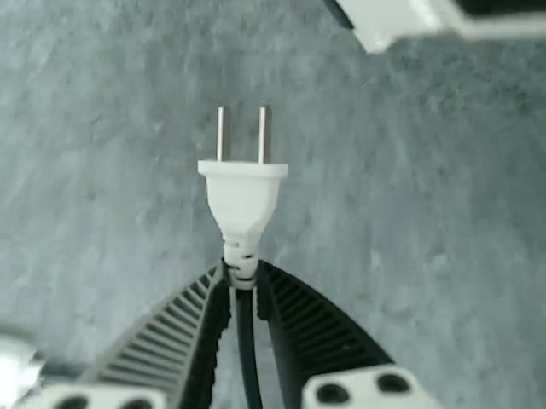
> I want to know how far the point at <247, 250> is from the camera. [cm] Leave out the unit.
12.1
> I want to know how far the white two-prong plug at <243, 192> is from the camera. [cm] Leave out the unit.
11.3
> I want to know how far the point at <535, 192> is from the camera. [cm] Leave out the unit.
18.4
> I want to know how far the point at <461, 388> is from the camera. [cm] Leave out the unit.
19.5
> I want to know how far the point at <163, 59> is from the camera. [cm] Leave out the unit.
21.1
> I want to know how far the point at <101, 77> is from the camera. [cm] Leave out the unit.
22.0
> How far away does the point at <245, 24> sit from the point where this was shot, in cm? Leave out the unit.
20.1
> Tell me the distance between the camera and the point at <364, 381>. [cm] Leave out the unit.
7.4
